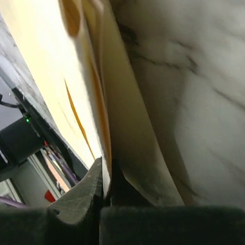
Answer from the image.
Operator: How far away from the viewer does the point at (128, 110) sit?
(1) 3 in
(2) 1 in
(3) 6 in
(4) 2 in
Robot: 1
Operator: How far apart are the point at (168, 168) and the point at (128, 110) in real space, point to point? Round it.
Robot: 1 in
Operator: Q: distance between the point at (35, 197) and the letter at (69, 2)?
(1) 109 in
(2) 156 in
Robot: 1
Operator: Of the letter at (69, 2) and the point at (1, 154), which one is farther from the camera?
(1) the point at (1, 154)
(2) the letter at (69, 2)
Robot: 1
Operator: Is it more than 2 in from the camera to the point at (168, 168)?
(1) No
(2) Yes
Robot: 2
